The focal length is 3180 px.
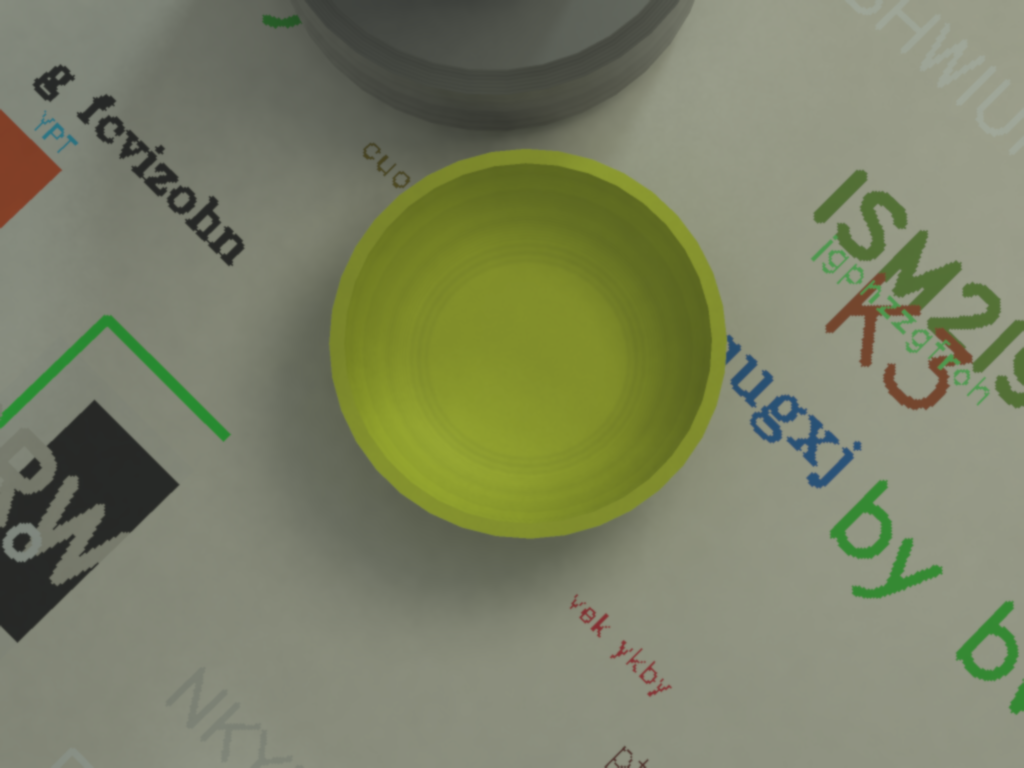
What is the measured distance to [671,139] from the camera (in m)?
0.67

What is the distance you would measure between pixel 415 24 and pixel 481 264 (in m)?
0.05

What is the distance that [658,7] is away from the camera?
63.5 centimetres

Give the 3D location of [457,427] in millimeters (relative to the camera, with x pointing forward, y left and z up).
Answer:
(649, 11, -9)

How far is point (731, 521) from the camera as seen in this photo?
0.65 m

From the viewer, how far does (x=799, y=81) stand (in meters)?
0.67

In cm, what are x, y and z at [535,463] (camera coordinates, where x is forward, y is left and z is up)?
(64.7, -0.5, -1.6)

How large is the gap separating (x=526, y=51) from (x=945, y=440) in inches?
4.64

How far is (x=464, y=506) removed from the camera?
2.075 feet

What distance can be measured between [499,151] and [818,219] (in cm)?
7.1

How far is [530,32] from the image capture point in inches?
24.90

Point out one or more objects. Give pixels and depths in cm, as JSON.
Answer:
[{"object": "bowl", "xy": [528, 343], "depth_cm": 65.2}]

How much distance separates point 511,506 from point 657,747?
0.06 metres

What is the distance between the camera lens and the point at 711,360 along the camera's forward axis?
633 mm

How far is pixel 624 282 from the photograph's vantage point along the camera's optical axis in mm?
653
